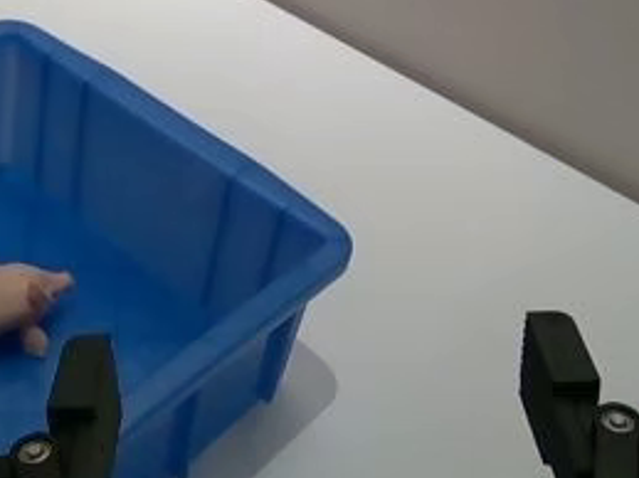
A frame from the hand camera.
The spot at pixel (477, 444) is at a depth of 0.373 metres.
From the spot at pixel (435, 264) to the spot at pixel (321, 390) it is 0.097 metres.
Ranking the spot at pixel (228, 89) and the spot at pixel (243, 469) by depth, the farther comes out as the spot at pixel (228, 89).
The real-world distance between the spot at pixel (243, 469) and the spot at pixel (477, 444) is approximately 0.090 metres.
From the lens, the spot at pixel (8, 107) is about 0.396 metres away.
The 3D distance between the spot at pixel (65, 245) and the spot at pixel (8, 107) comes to 0.063 metres.
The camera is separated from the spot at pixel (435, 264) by 0.443 metres.
